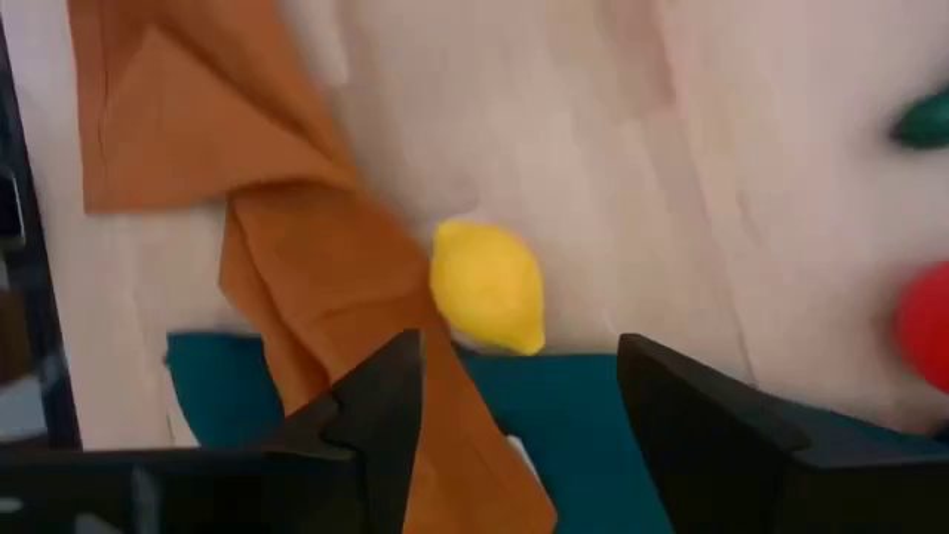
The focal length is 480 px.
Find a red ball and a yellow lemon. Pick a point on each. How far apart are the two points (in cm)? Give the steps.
Red ball: at (924, 306), depth ≈ 16.8 cm
Yellow lemon: at (485, 281), depth ≈ 17.9 cm
Difference in the image plane ≈ 15.5 cm
Depth difference = 17.9 - 16.8 = 1.1 cm
Straight-line distance = sqrt(difference in the image plane^2 + depth difference^2) = sqrt(15.5^2 + 1.1^2) = 15.5 cm
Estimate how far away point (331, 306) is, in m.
0.198
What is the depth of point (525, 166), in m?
0.217
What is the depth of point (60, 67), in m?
0.266
